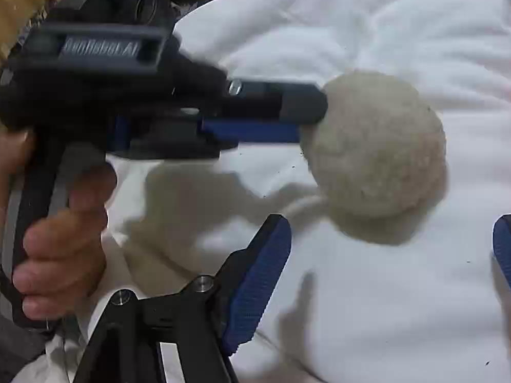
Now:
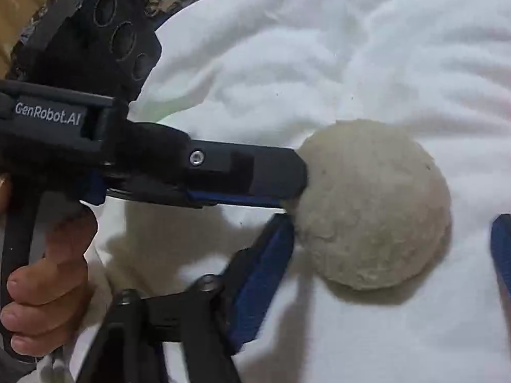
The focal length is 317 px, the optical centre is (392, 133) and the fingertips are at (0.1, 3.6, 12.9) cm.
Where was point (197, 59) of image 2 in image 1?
[212, 56]
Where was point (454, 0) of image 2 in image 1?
[450, 1]
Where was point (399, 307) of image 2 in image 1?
[399, 247]
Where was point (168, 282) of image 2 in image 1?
[187, 250]
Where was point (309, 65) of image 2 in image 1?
[322, 59]
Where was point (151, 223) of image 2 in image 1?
[171, 197]
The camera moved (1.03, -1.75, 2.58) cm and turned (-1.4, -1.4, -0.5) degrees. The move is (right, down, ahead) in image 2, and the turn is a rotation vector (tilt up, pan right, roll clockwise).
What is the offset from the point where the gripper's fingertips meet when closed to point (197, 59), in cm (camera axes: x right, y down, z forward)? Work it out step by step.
In image 1: (212, 56)
Lens distortion: too large to triangulate
Depth by eye ≈ 24.3 cm
Right of the camera ≈ -17.8 cm
Down from the camera ≈ -6.7 cm
Offset = (right, down, depth) - fingertips = (-17.8, -6.7, 24.3) - (0.1, 3.6, 12.9) = (-17.9, -10.3, 11.4) cm
Is that point where the fingertips would close? no
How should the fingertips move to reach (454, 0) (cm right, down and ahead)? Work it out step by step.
In image 1: (450, 1)
Lens distortion: too large to triangulate
Depth by eye ≈ 21.9 cm
Right of the camera ≈ 4.7 cm
Down from the camera ≈ -10.0 cm
Offset = (right, down, depth) - fingertips = (4.7, -10.0, 21.9) - (0.1, 3.6, 12.9) = (4.6, -13.6, 9.0) cm
Is that point where the fingertips would close? no
